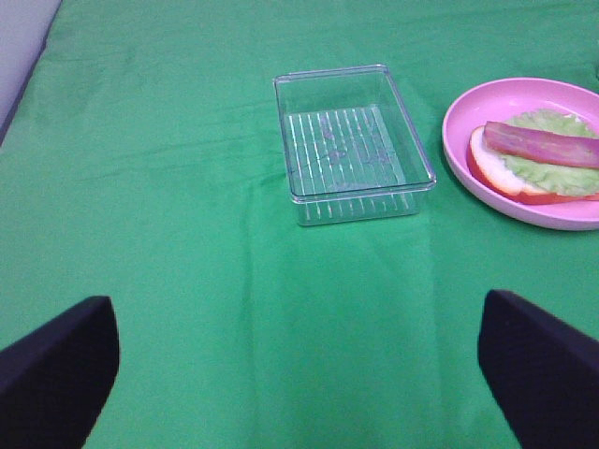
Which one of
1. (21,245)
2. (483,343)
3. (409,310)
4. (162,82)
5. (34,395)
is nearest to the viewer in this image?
(34,395)

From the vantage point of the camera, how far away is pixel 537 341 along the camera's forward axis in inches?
3.79

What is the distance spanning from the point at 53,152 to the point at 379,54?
427 mm

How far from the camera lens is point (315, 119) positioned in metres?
0.550

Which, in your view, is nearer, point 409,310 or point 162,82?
point 409,310

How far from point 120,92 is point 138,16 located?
0.192m

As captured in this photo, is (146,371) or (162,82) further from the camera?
(162,82)

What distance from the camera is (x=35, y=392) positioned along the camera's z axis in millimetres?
86

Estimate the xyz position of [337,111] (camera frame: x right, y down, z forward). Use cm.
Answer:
(4.8, -11.2, 55.8)

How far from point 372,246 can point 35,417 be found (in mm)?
366

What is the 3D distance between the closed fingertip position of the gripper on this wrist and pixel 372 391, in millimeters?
258

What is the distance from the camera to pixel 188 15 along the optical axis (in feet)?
2.346

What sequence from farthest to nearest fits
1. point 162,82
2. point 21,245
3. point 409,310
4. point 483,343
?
1. point 162,82
2. point 21,245
3. point 409,310
4. point 483,343

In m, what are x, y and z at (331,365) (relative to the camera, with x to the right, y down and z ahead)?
(0.027, 0.126, 0.361)

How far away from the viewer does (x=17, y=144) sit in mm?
533

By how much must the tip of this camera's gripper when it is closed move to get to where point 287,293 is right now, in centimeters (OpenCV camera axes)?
(-0.9, 4.6, 28.1)

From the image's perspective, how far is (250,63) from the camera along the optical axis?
2.065ft

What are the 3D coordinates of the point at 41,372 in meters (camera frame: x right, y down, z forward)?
(-0.048, 0.032, 0.088)

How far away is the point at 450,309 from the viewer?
389 millimetres

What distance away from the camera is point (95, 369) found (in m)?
0.108

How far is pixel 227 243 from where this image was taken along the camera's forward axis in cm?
43.7

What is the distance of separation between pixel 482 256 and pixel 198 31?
50.8 cm

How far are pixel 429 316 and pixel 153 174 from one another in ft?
1.027

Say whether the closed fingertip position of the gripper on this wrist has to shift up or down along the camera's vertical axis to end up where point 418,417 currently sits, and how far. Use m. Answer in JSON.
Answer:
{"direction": "down", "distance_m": 0.122}

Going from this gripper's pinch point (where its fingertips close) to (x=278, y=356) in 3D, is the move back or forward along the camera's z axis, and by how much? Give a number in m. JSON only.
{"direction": "forward", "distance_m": 0.245}

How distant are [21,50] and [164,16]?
0.205 meters

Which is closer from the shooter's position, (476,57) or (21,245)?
(21,245)
